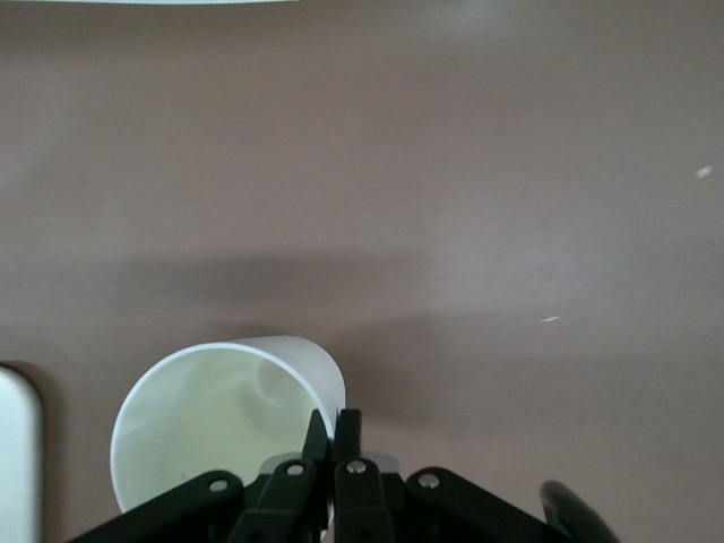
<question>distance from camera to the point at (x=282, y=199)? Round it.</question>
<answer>Around 0.27 m</answer>
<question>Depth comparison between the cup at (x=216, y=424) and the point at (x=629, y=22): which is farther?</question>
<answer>The point at (x=629, y=22)</answer>
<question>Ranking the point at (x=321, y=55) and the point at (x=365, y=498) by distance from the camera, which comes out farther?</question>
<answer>The point at (x=321, y=55)</answer>
